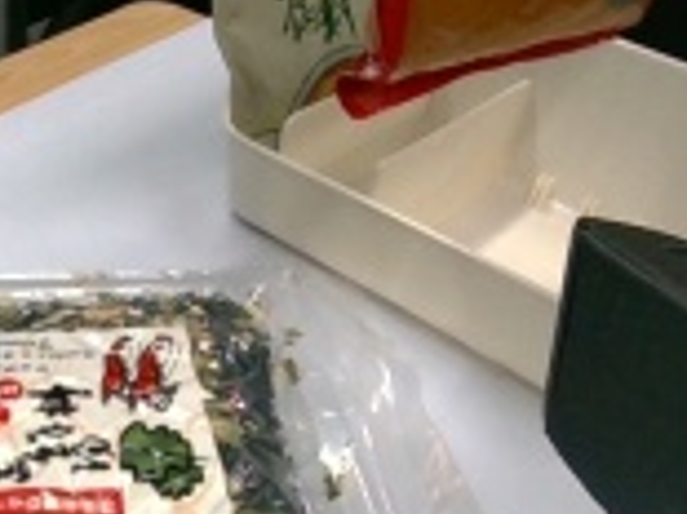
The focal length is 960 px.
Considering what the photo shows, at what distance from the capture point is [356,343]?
38.2 cm

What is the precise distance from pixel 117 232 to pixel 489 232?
0.180 m

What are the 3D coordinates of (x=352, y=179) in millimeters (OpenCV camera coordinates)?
(2, -37, 477)

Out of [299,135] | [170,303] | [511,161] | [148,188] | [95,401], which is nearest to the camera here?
[95,401]

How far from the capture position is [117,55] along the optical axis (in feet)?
2.021

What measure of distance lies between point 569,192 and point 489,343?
130mm

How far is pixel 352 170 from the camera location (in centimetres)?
47.6

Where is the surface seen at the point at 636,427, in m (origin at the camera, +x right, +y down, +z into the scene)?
(0.028, 0.017, 0.097)

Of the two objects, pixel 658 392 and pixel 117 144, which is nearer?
pixel 658 392

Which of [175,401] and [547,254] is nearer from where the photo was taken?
[175,401]

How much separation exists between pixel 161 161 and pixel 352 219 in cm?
13.5

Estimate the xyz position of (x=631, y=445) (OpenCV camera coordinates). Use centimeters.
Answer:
(2.7, 1.8, 9.8)

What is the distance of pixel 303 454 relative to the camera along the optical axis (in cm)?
33.2

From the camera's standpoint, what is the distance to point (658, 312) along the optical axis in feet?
0.310

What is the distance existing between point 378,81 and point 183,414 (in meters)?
0.131

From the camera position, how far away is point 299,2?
44.0 centimetres

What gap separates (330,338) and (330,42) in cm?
15.2

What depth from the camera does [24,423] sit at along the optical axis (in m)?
0.314

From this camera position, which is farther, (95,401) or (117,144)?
(117,144)

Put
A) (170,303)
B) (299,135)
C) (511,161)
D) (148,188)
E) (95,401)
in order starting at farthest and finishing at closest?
(511,161)
(148,188)
(299,135)
(170,303)
(95,401)

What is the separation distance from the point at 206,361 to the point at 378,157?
0.170 meters

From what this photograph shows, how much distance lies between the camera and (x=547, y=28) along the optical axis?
339mm

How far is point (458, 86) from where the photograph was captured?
0.507 meters
